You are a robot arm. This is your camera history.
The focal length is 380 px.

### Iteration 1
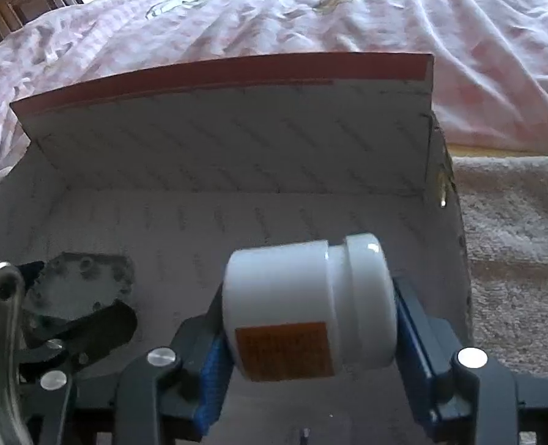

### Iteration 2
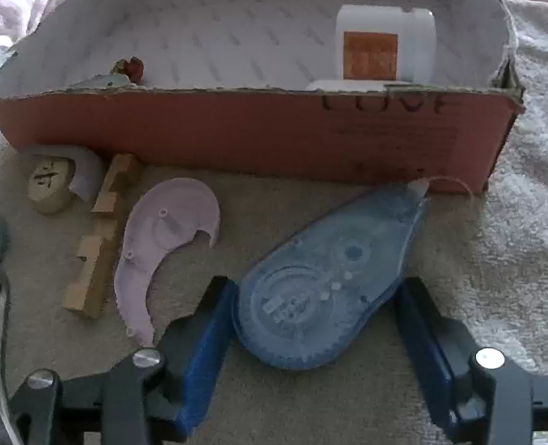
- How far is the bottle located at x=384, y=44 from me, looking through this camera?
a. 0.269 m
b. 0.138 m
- b
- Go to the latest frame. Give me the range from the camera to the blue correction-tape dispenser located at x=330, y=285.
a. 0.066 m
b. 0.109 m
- b
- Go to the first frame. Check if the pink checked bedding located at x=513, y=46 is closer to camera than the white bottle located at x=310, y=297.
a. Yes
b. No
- b
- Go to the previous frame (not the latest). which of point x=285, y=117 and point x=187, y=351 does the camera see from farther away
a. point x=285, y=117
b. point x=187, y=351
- a
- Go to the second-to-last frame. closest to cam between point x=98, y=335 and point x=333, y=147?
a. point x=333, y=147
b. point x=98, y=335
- b
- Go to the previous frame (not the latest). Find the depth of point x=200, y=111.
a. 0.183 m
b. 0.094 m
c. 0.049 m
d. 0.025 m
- a
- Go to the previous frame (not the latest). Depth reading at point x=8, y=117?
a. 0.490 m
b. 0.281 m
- a
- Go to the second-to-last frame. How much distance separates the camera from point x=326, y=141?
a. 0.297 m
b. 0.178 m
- b
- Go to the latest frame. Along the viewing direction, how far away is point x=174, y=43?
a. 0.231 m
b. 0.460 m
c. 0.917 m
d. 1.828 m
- a
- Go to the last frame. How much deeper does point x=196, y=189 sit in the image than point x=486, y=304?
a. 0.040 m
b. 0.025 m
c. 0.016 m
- a
